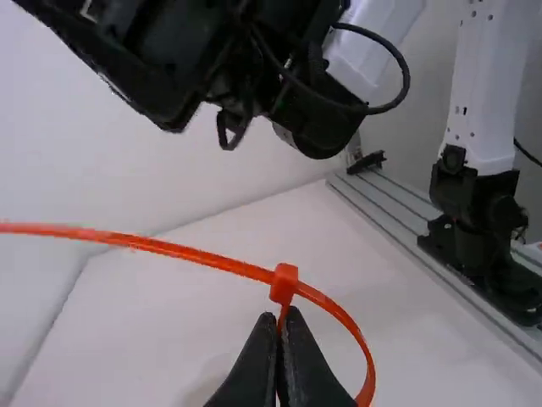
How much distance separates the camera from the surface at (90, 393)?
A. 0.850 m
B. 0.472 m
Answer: B. 0.472 m
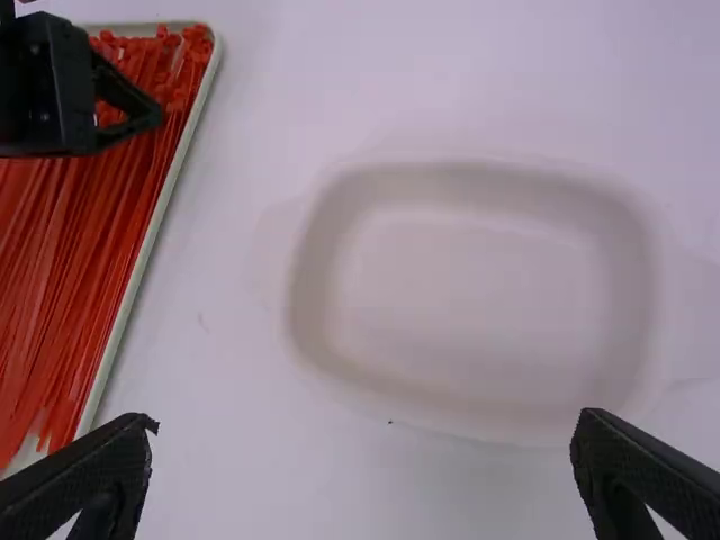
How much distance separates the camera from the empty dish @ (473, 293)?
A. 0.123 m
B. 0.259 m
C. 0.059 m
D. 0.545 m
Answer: B. 0.259 m
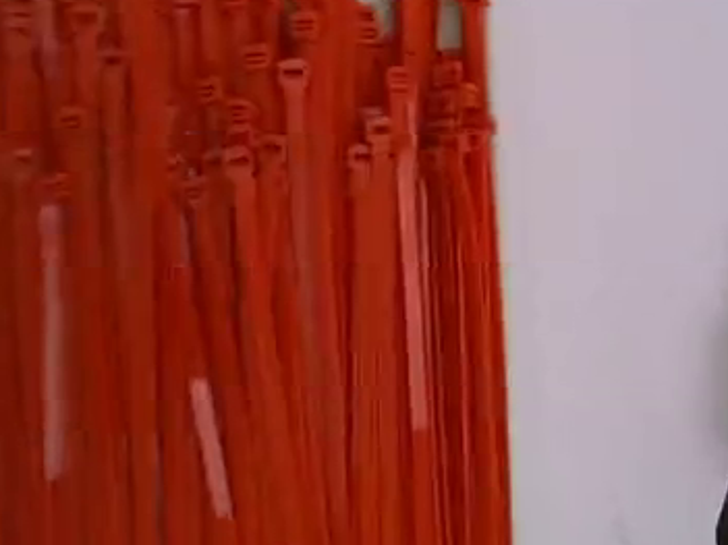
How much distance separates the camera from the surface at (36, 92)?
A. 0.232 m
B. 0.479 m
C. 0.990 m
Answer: A. 0.232 m
